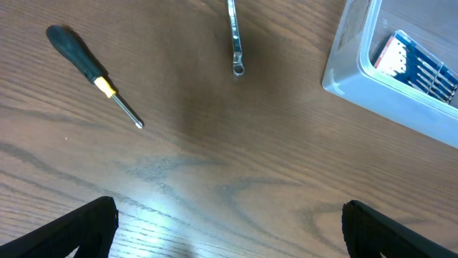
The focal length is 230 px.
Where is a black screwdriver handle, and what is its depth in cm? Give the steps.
Location: (64, 41)
Edge pixels: (49, 27), (99, 76)
Size in the image = √((99 - 49)² + (76 - 27)²) = 70 px
Real size ≈ 7.6 cm
Distance from the camera = focal length × real size / size in the image = 230 × 7.6 / 70 = 25.0 cm
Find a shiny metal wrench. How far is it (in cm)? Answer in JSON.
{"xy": [237, 64], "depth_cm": 29.8}
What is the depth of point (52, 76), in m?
0.266
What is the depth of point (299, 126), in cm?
31.1
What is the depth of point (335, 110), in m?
0.322
